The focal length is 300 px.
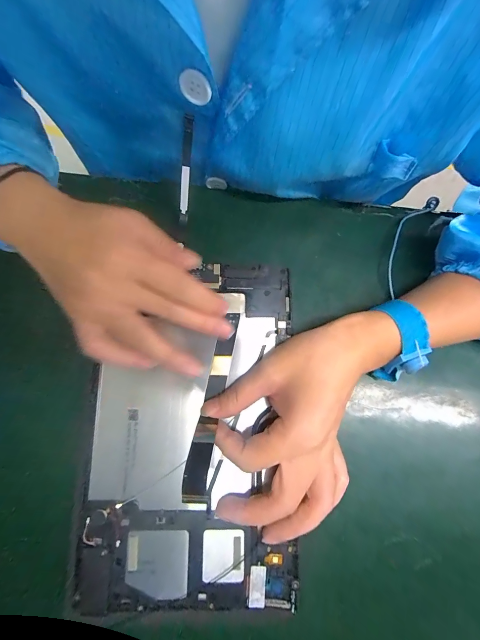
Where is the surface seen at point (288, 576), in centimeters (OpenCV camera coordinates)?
(3.3, 17.5, 20.6)

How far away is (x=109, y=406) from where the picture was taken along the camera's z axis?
22.5cm

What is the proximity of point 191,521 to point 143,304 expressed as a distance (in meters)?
0.15

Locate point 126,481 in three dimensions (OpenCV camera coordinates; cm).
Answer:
(-8.0, 11.4, 21.3)

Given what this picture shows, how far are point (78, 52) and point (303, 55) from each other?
0.468 ft

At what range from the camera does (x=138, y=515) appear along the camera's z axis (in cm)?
21.0

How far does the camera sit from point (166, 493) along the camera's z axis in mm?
213

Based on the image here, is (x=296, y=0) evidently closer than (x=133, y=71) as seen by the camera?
Yes

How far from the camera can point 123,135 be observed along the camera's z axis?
24.2cm

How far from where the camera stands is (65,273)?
191 millimetres

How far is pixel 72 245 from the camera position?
0.19 meters

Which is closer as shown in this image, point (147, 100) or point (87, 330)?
point (87, 330)

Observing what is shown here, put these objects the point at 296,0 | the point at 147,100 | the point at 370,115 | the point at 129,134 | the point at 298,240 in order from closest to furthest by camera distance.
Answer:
the point at 296,0
the point at 370,115
the point at 147,100
the point at 129,134
the point at 298,240

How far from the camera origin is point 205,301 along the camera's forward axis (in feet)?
0.68

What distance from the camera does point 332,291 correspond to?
27.8 cm

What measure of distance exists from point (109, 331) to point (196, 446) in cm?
9.0

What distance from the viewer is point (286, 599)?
20.2 cm

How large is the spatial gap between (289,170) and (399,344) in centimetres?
15.4

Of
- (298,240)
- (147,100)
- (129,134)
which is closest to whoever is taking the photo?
(147,100)

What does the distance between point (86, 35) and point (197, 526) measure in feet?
1.06

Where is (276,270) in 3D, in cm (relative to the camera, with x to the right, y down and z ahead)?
(3.0, -4.1, 24.9)

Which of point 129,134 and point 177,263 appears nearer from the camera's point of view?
point 177,263
